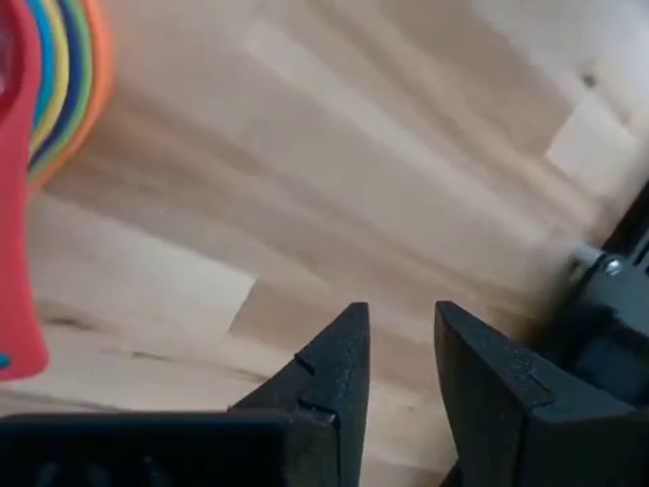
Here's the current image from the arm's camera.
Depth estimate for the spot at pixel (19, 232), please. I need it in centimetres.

12.8 centimetres

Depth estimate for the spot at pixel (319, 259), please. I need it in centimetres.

22.7 centimetres

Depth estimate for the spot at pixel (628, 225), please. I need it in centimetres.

27.4 centimetres

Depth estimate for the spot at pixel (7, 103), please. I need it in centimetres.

11.3 centimetres

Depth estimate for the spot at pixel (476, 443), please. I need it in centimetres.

7.5 centimetres

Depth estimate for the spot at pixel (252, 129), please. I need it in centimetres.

19.5 centimetres

